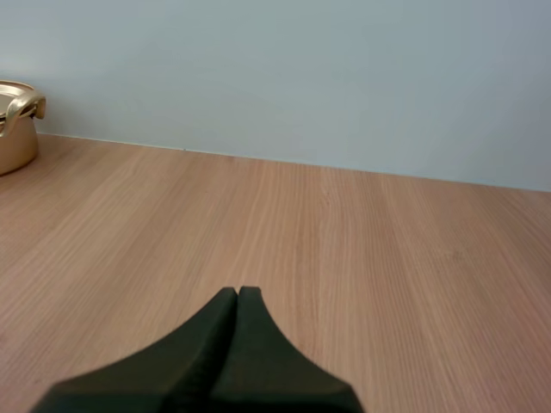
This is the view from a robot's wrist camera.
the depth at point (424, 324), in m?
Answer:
Around 0.270m.
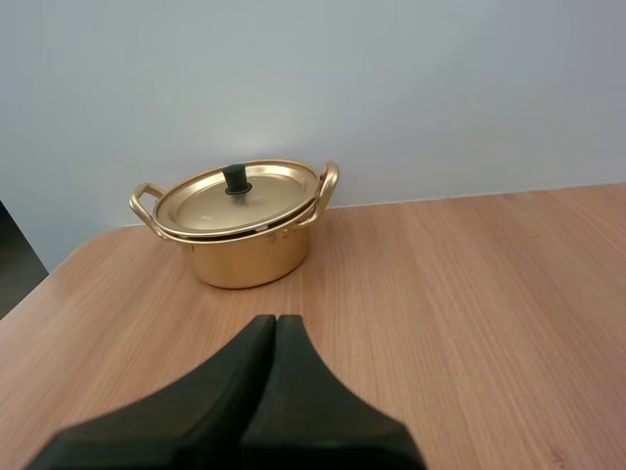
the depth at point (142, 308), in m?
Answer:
Around 0.361m.
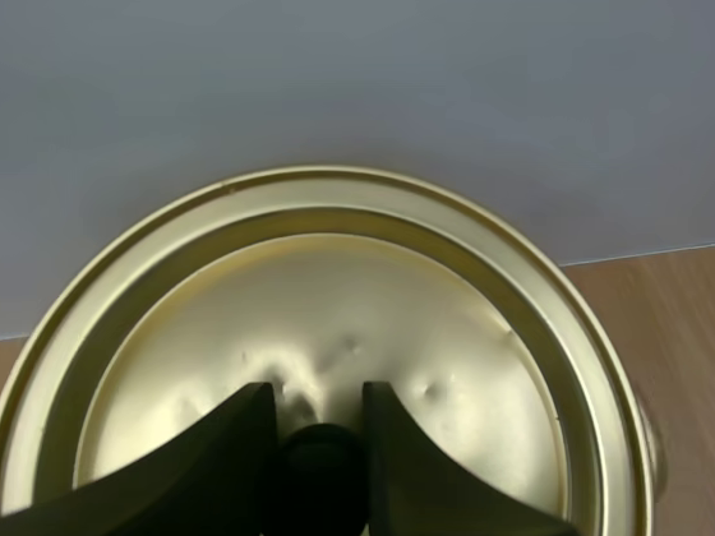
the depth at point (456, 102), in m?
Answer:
Around 0.141m.
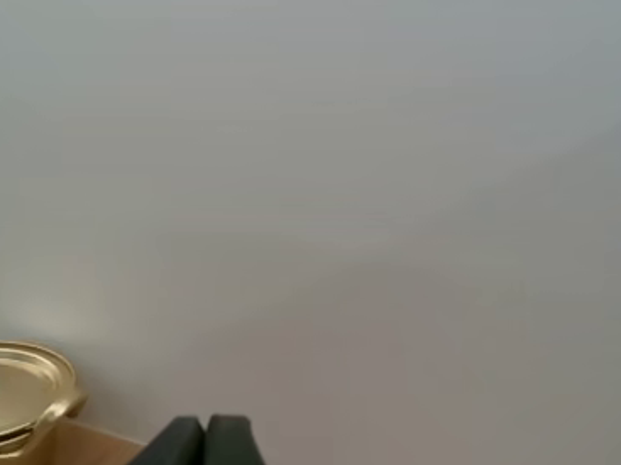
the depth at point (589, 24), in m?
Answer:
Around 0.411m.
